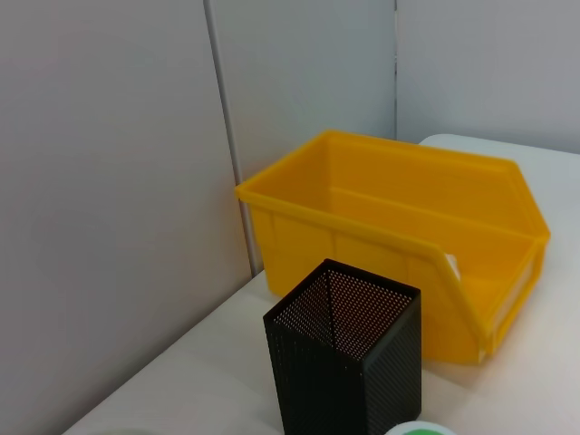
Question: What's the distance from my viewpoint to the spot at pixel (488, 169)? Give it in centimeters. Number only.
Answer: 45.3

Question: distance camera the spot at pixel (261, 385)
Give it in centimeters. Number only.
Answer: 43.3

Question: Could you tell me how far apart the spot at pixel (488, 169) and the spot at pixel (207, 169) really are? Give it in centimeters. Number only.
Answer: 23.2

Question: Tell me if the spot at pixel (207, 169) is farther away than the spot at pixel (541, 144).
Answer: No.

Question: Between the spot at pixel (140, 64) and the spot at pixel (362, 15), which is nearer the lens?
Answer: spot at pixel (140, 64)

